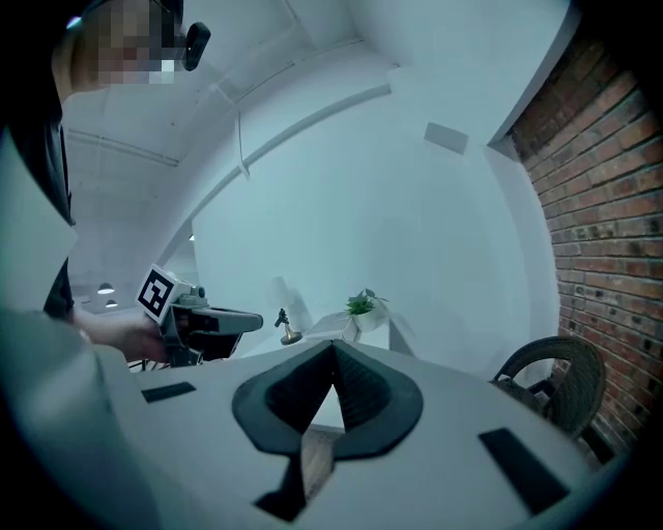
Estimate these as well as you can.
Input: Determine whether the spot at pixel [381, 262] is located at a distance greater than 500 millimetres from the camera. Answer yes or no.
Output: yes
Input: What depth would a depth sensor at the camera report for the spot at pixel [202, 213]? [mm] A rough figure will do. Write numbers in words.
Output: one thousand three hundred ninety-eight millimetres
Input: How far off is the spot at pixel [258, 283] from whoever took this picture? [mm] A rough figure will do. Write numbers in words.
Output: one thousand ninety-nine millimetres
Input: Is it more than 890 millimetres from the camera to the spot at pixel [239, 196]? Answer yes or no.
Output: yes
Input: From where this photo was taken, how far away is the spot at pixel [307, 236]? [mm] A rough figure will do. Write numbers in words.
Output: nine hundred forty-six millimetres
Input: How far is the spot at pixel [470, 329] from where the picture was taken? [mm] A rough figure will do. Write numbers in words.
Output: six hundred thirty-nine millimetres
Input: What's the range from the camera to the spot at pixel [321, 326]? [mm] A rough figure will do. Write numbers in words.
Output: seven hundred seventeen millimetres
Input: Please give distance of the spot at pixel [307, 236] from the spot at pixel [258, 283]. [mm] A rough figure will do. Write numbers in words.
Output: five hundred twenty-nine millimetres
